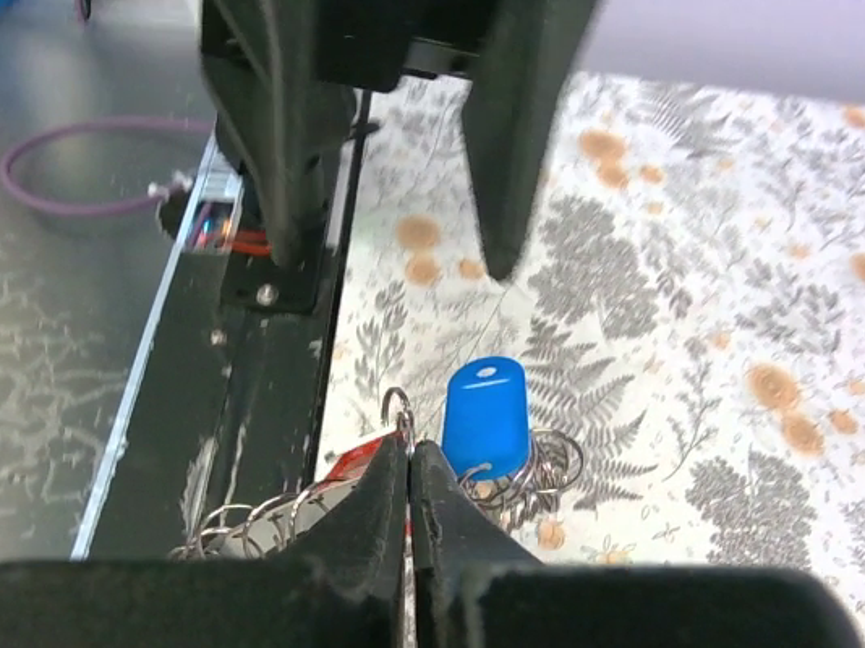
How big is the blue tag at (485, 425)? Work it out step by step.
True size ≈ 3.2 cm
Opposite edges: (485, 358), (485, 478)
Size in pixels = 478 - 358 = 120 px
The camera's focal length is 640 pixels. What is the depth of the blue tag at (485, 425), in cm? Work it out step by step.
Depth = focal length × true size / size in pixels = 640 × 3.2 / 120 = 17.1 cm
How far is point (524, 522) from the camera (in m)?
0.410
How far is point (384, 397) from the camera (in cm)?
44.7
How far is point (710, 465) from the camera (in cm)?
44.2
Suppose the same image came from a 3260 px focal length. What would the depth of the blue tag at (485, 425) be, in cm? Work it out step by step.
Depth = focal length × true size / size in pixels = 3260 × 3.2 / 120 = 86.9 cm
